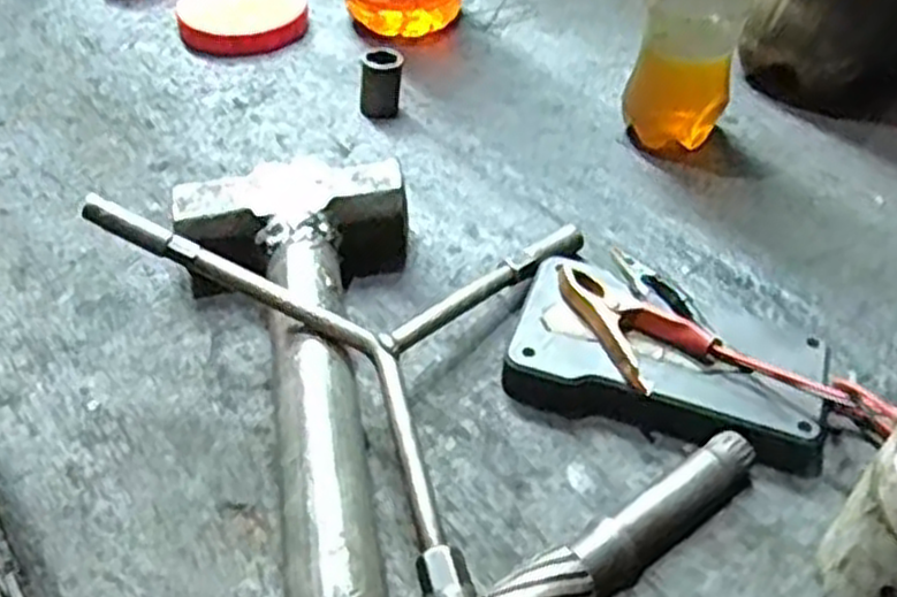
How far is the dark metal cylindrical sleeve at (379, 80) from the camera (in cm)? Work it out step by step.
Endpoints: (383, 47), (380, 120)
True span ≈ 4.2 cm
Apparent span = √((383 - 380)² + (120 - 47)²) = 73 px
Focal length ≈ 880 px
Depth = focal length × true span / apparent span = 880 × 4.2 / 73 = 50.6 cm
